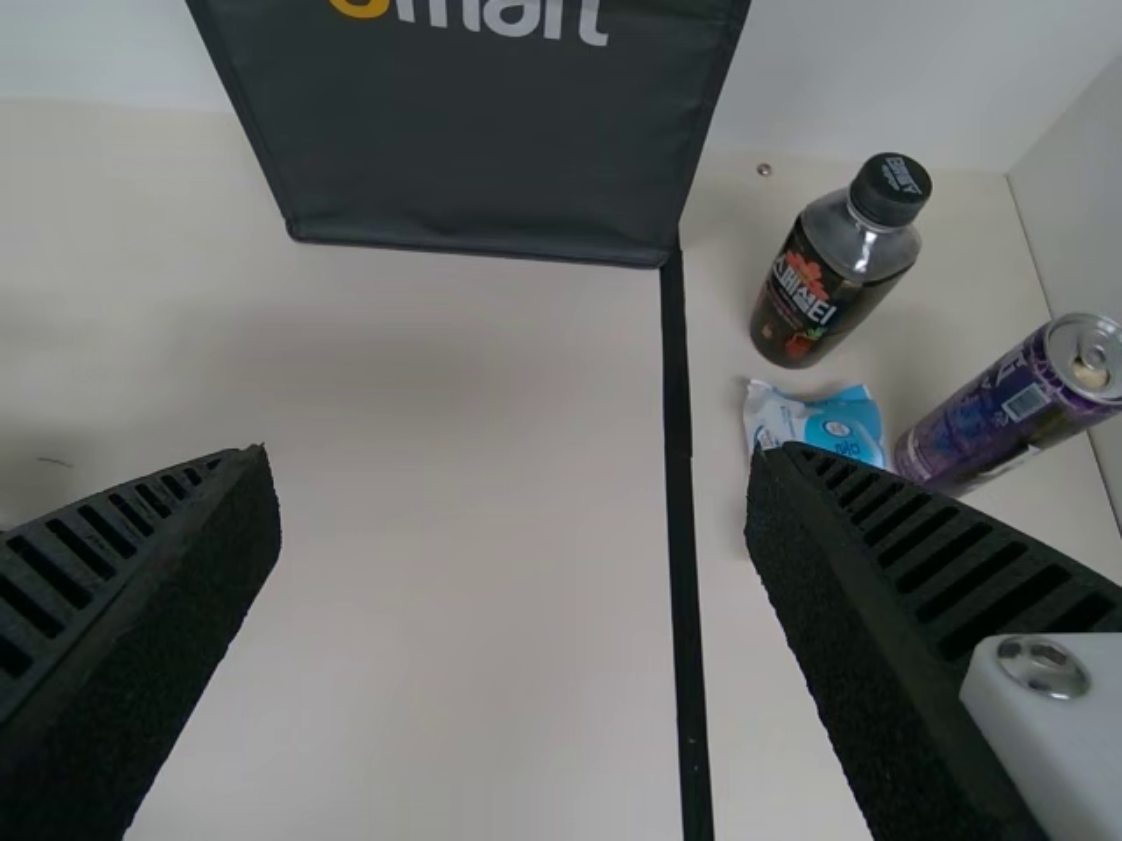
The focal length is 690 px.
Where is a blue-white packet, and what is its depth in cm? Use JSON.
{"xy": [838, 421], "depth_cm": 43.1}
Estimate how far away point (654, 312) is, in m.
0.519
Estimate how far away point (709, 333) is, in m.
0.517
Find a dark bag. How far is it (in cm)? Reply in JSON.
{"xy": [477, 127], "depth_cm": 42.6}
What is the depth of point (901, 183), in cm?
37.7
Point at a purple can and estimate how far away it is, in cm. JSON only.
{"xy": [1054, 386], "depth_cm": 35.2}
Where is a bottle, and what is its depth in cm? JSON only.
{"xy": [851, 244], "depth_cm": 40.1}
